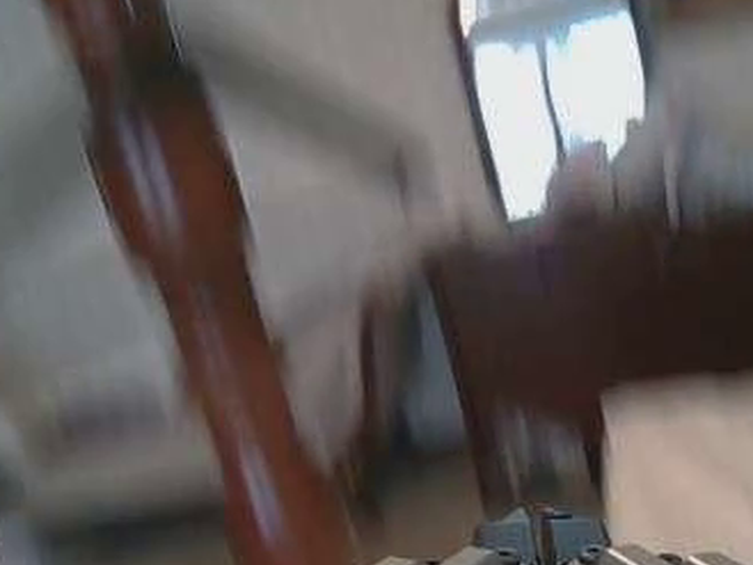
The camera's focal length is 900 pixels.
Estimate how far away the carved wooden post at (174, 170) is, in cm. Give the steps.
Real size: about 7.4 cm
Edge pixels: (103, 195), (226, 152)
Size in the image = sqrt((226 - 103)^2 + (195 - 152)^2) = 130 px
Distance = focal length * real size / size in the image = 900 * 7.4 / 130 = 51.2 cm
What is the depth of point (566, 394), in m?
3.138
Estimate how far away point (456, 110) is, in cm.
342.7
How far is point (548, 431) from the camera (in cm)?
317.4
